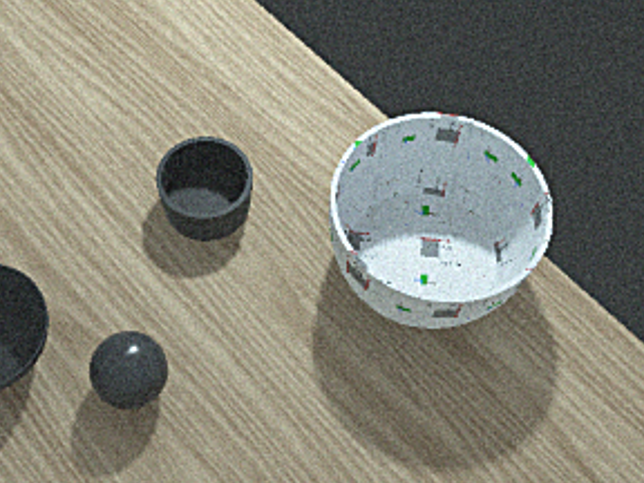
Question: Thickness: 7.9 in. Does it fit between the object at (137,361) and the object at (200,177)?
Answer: No.

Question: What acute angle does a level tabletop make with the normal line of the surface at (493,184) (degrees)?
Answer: 13

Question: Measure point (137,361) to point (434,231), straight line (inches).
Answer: 10.4

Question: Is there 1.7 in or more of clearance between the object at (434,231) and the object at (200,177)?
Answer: Yes.

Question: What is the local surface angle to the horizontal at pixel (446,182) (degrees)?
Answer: 68

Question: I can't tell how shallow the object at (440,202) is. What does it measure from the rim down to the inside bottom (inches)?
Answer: 3.2

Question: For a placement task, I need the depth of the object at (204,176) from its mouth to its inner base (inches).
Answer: 1.4

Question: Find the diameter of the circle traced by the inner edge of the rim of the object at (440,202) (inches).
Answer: 5.9

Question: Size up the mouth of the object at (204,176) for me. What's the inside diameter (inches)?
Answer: 2.7

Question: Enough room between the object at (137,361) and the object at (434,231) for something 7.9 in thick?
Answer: No.

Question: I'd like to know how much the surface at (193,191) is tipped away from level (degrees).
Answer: 0

